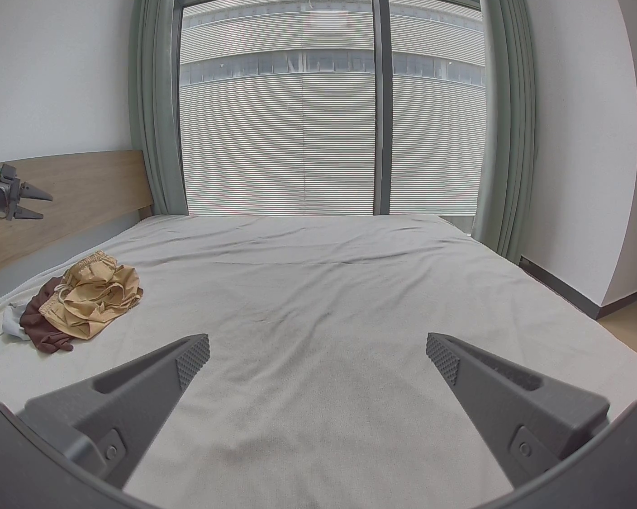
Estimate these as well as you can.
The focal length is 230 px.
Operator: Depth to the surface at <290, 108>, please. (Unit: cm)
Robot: 133.6cm.
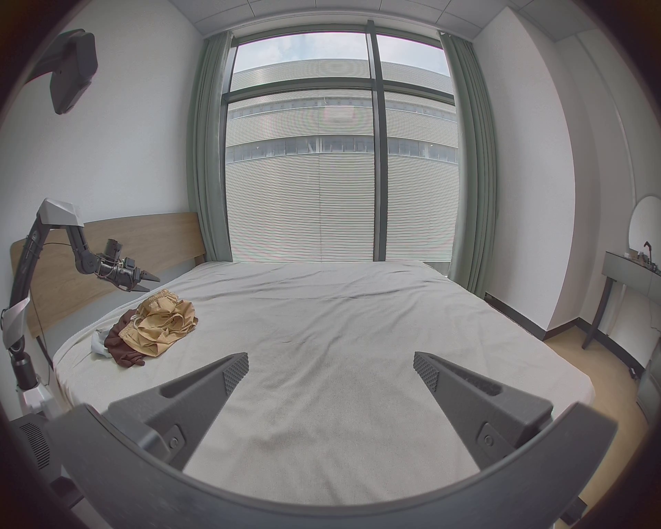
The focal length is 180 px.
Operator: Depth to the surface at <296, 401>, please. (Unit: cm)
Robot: 33.2cm.
